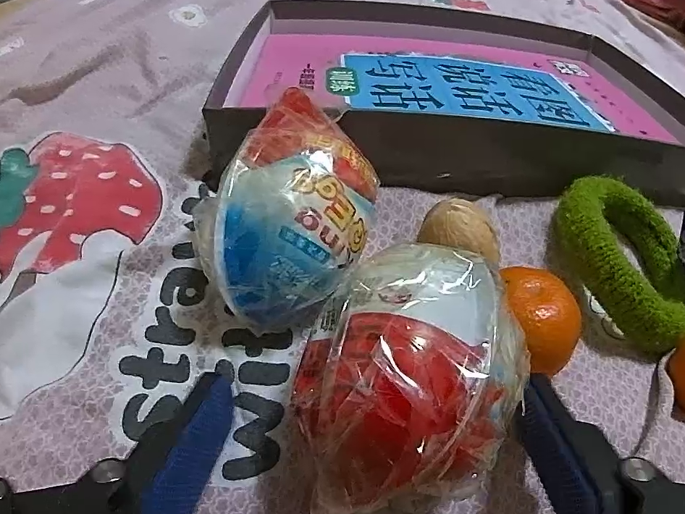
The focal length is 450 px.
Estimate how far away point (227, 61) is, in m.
0.201
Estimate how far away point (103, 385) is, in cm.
10.8
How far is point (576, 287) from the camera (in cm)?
16.5
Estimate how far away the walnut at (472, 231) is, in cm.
15.6
